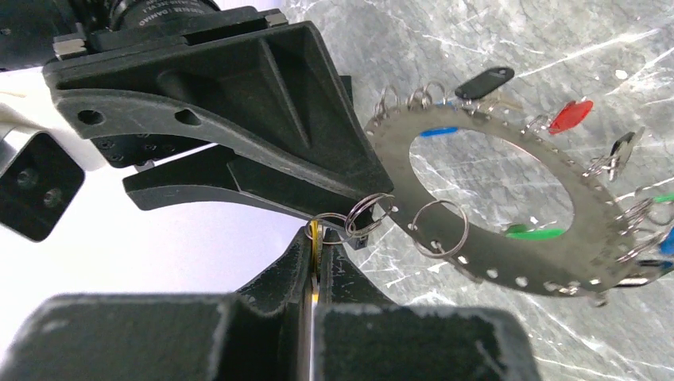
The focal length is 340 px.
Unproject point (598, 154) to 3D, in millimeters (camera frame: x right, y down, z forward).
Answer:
(216, -32, 279)

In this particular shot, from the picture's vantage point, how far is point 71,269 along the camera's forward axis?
53.4cm

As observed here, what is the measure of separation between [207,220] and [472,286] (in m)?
0.483

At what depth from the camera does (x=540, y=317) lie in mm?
348

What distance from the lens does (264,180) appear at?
169 mm

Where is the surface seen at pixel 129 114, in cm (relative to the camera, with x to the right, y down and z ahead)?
(-7.5, -2.8, 12.3)

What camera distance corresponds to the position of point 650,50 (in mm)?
241

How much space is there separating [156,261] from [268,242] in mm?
203

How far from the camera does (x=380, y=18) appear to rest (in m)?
0.470

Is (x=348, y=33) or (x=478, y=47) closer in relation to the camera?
(x=478, y=47)

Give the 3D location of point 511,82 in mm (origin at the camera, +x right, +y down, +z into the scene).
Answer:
(170, -107, 331)

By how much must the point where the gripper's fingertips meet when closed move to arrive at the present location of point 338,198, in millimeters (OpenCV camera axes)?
(7, -14, 19)

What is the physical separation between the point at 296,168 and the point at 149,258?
563 mm

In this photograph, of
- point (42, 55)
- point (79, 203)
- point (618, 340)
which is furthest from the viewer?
point (79, 203)

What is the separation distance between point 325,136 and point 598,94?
10.20 inches

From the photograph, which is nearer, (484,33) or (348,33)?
(484,33)

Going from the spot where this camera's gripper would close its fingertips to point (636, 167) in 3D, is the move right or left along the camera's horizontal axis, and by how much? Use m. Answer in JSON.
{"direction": "right", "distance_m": 0.236}

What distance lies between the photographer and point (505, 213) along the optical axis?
361mm

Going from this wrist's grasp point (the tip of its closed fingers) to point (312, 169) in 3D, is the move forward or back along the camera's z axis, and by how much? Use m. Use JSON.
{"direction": "back", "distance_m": 0.019}

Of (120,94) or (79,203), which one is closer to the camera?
(120,94)

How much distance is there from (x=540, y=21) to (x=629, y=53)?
7.7 centimetres

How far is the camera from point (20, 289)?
0.501 metres

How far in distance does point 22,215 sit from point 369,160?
156 millimetres

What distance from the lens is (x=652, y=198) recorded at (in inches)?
9.80

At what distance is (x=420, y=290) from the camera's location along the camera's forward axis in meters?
0.503

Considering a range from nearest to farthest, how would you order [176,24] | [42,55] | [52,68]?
1. [52,68]
2. [176,24]
3. [42,55]

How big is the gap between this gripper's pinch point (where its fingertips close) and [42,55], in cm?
16.9
